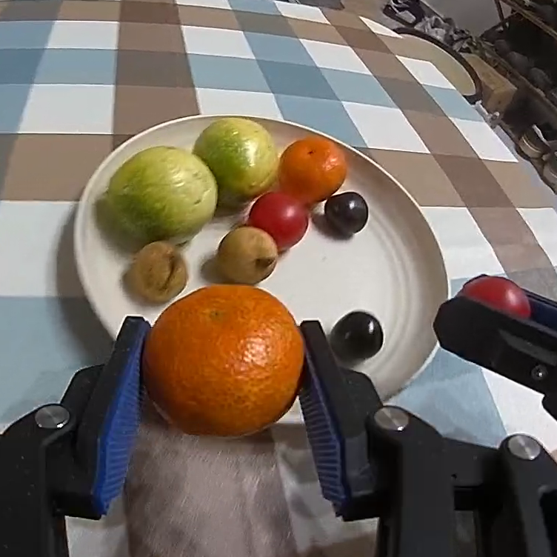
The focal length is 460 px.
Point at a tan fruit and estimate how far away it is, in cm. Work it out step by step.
Position in the image: (249, 254)
Opposite edges: (219, 246), (275, 265)
Size in the image = √((275 − 219)² + (265 − 246)²) = 59 px
True size ≈ 3.2 cm
Distance from the camera = focal length × true size ÷ size in the image = 460 × 3.2 ÷ 59 = 24.9 cm
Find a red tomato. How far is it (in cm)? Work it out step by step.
Position in the image: (278, 214)
Opposite edges: (256, 200), (303, 235)
Size in the image = √((303 − 256)² + (235 − 200)²) = 59 px
True size ≈ 3.5 cm
Distance from the camera = focal length × true size ÷ size in the image = 460 × 3.5 ÷ 59 = 27.3 cm
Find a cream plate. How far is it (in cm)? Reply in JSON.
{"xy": [389, 271], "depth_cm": 28.8}
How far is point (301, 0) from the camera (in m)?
2.08
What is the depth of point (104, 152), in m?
0.33
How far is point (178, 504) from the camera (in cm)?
17.3
